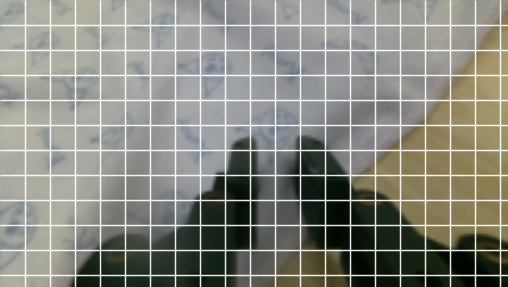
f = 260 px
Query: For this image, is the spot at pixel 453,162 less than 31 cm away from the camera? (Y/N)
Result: Y
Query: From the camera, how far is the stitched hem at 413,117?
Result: Looks like 12.8 cm.
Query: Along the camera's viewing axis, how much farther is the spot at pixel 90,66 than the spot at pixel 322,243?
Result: Approximately 10.2 cm.
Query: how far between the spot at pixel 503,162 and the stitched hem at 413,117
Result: About 4.7 cm, straight-line.
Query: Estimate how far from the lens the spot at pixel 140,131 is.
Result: Approximately 15.0 cm.
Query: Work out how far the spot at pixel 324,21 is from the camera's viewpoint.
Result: Maybe 16.8 cm.
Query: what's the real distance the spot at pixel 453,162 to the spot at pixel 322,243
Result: That's roughly 9.5 cm.
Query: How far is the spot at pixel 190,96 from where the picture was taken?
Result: 16.1 cm, roughly.
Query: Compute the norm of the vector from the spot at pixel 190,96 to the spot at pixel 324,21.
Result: Straight line: 9.9 cm.
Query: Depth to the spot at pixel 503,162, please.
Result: It's 12.5 cm away.
